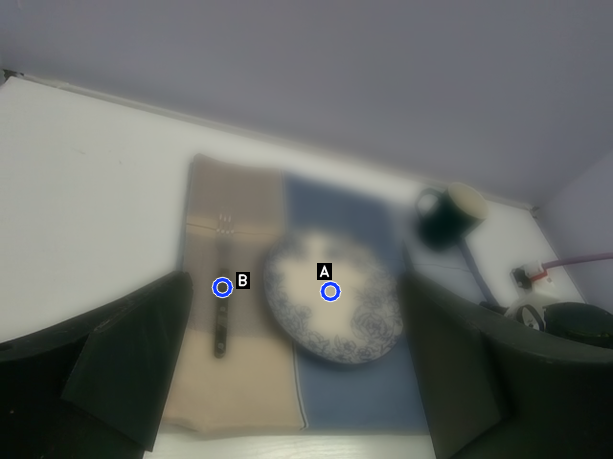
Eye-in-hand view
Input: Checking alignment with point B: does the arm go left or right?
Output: left
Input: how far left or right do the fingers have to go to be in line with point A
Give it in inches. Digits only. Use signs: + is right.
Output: 1.5
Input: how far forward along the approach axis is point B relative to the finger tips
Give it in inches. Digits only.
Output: 6.4
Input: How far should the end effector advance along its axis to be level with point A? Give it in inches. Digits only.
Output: 7.4
